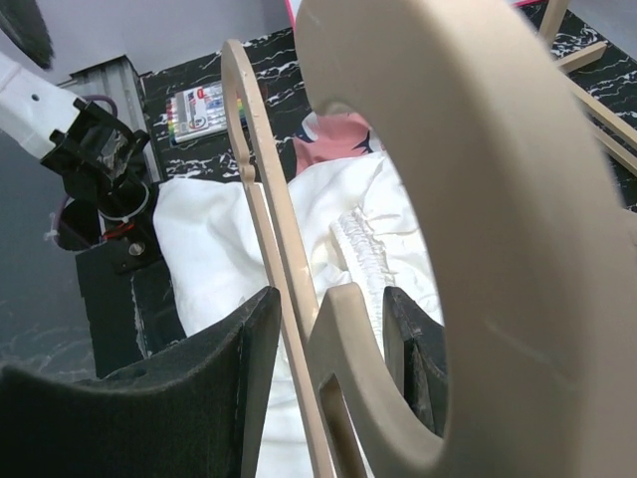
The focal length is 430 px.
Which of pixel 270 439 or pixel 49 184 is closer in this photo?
pixel 270 439

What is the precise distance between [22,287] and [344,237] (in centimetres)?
41.0

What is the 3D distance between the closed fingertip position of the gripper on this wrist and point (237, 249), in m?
0.362

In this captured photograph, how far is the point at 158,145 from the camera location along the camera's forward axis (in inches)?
25.59

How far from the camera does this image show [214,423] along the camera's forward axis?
0.076m

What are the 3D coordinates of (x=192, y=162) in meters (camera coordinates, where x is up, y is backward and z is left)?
(0.107, -0.622, 0.175)

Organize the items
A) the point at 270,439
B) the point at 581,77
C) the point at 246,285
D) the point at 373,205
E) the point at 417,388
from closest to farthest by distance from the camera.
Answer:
the point at 417,388
the point at 270,439
the point at 373,205
the point at 246,285
the point at 581,77

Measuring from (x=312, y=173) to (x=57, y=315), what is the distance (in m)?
0.341

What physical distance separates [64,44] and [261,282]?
0.551 metres

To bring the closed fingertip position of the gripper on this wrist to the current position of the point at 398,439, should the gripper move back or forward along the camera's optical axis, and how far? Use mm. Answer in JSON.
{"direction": "back", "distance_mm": 77}

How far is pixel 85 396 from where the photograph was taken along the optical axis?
1.73 inches

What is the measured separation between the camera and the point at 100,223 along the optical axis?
591 mm

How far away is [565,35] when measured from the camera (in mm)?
666

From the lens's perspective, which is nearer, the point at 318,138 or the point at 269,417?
the point at 269,417

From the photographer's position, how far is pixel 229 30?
780 millimetres

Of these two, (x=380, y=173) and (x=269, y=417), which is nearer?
(x=269, y=417)

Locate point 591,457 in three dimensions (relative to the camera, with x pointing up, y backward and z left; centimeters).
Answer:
(-1.6, -2.9, -2.0)

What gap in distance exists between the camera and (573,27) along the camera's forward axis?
2.214ft

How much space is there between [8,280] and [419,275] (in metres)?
0.506

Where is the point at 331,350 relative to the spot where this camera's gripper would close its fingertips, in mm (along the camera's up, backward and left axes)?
(-5, 54, 1)

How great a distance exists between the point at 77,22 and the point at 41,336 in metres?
0.487

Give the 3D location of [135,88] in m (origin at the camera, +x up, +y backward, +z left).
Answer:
(0.247, -0.730, 0.297)

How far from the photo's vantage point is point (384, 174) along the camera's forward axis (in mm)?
445

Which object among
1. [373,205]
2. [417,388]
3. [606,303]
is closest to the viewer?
[606,303]

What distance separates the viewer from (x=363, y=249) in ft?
1.384

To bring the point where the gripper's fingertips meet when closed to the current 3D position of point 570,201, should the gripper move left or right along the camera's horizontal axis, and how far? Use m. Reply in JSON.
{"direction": "right", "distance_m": 0.018}

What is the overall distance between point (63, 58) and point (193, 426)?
0.843 meters
